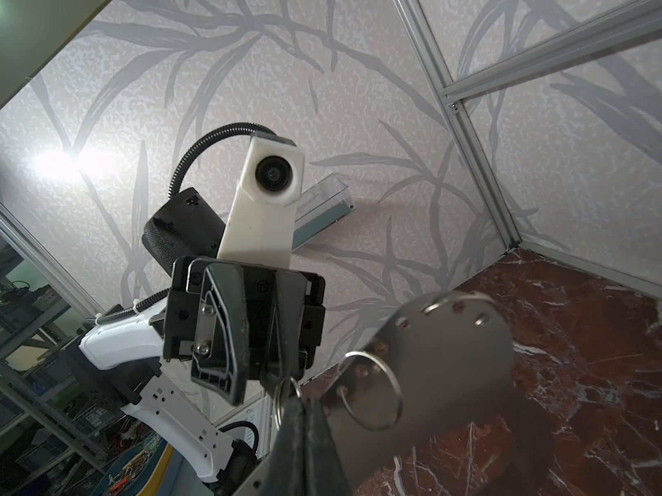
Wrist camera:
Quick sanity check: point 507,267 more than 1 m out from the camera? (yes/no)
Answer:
no
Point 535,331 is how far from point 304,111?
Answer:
I'd say 62.7 cm.
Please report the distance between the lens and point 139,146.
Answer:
61.6 cm from the camera.
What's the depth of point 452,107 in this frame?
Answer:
I'd estimate 68.1 cm.
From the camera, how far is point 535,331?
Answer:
Its depth is about 54.9 cm.
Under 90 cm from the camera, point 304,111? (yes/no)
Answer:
yes
